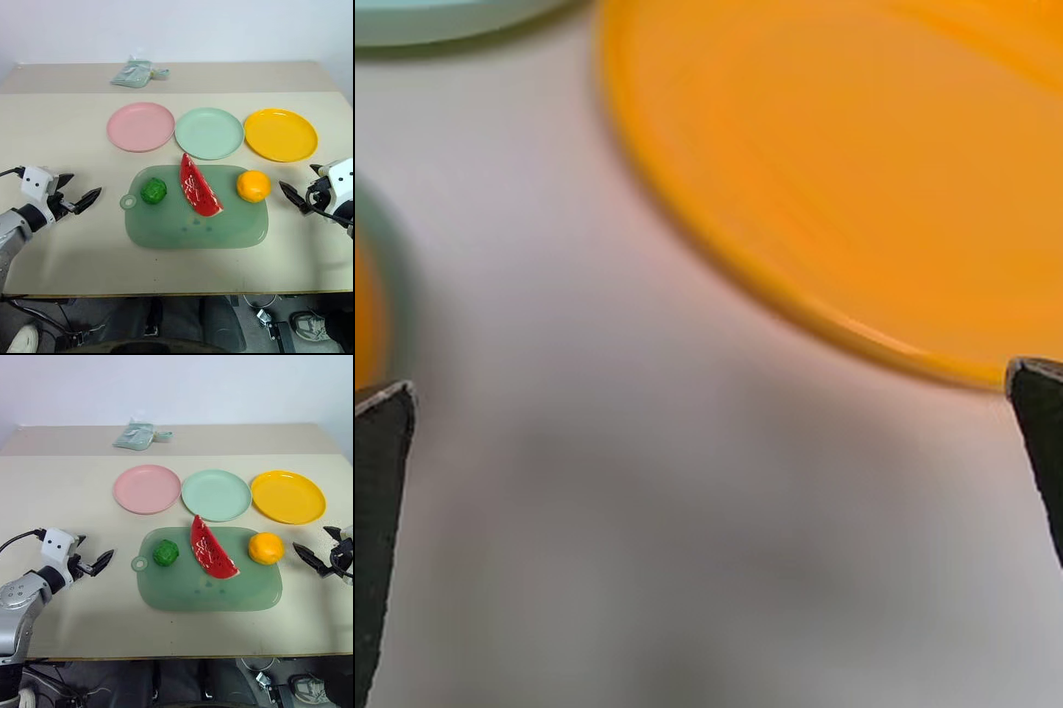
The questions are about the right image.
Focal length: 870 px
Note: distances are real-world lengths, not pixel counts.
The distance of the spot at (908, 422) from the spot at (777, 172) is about three inches.
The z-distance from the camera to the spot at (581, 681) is five inches.
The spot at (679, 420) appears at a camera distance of seven inches.
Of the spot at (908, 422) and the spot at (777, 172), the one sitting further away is the spot at (777, 172).
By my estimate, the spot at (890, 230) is nine inches from the camera.
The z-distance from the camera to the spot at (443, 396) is seven inches.
